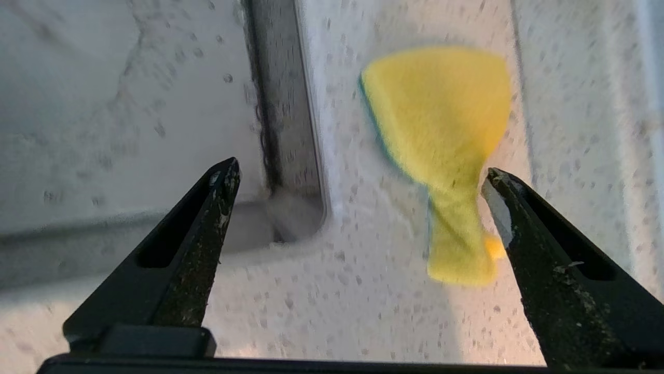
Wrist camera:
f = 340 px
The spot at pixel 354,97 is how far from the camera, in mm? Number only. 140
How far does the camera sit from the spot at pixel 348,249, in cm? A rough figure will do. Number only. 14
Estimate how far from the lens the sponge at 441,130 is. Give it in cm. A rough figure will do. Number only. 13
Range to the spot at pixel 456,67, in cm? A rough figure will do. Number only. 14
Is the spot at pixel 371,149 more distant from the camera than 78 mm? yes
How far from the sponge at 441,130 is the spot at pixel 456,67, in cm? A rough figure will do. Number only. 3
